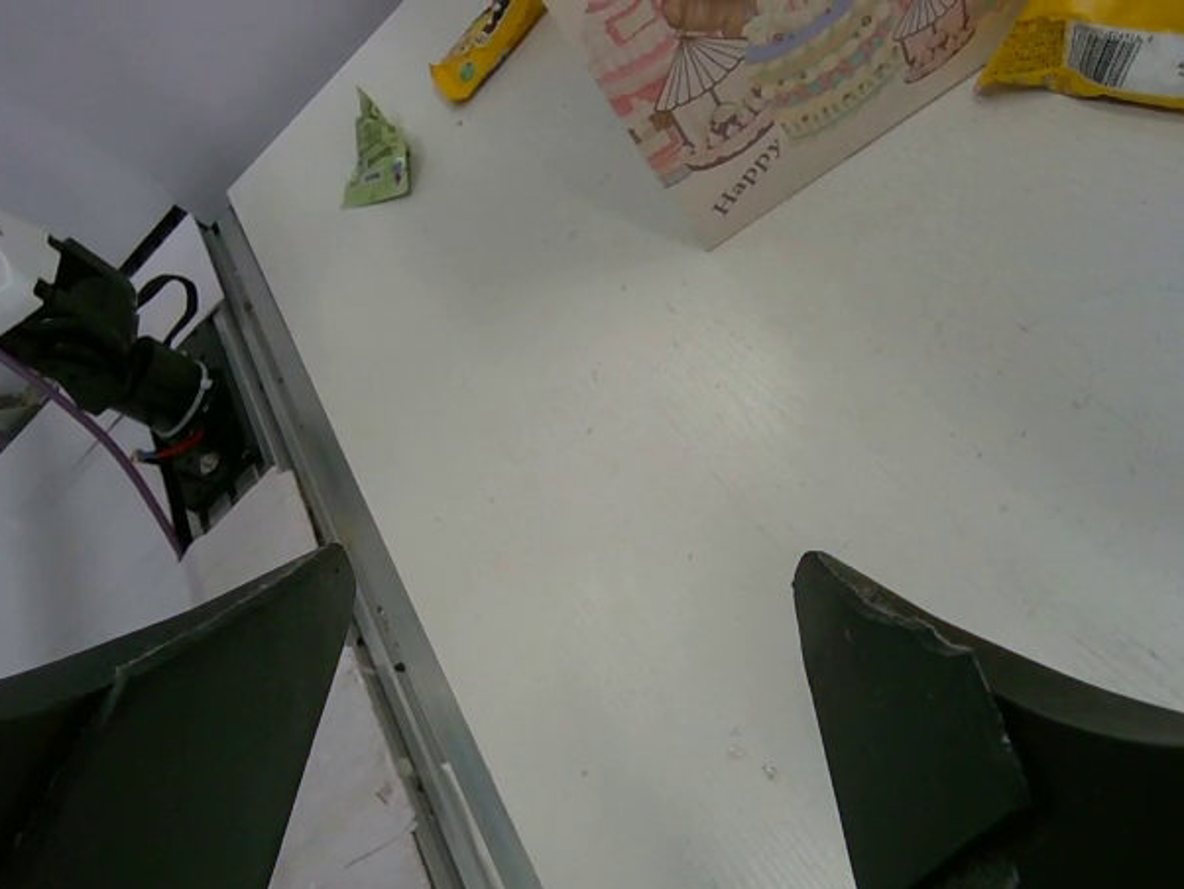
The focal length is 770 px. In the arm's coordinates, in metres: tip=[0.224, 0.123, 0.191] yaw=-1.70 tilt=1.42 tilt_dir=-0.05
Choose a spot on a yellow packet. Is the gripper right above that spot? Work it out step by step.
Yellow packet: pixel (1135, 50)
Where the gripper would land: (814, 735)
Offset right in the picture ~ 0.173 m
Offset up in the picture ~ 0.248 m
Picture right, in the arm's axes = (cos(yaw), sin(yaw)) = (cos(-1.70), sin(-1.70)) = (-0.129, -0.992)
Picture up, in the arm's axes = (-sin(yaw), cos(yaw)) = (0.992, -0.129)
Move = offset right * picture right + offset up * picture up = 0.173 * (-0.129, -0.992) + 0.248 * (0.992, -0.129) = (0.224, -0.204) m
New position = tip + move = (0.224, 0.123) + (0.224, -0.204) = (0.448, -0.081) m
Length of the move = sqrt(0.224**2 + (-0.204)**2) = 0.303 m
Lined up (within 0.02 m)? 0.303 >= 0.02, so no
